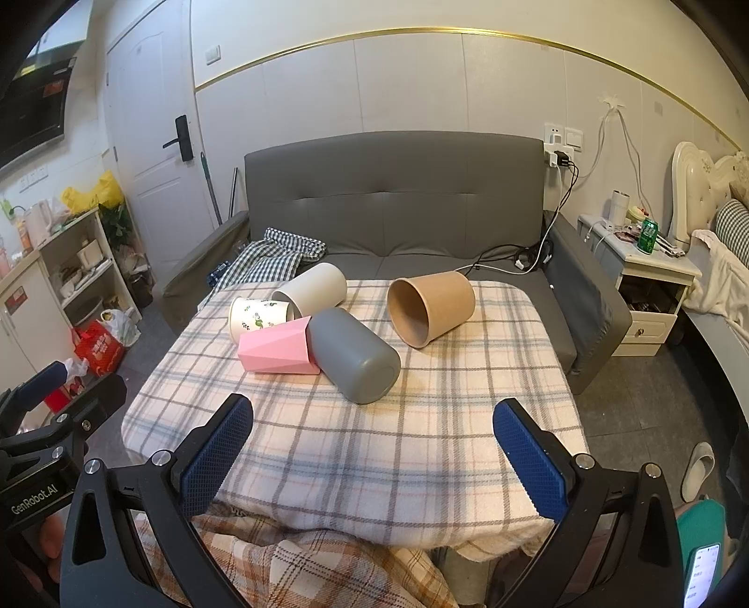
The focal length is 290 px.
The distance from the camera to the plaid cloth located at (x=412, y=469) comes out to 0.235 m.
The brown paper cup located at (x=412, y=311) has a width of 0.075 m.
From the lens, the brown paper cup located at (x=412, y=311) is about 0.401 m away.
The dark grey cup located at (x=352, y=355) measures 0.066 m across.
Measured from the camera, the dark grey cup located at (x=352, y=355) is 0.279 m away.
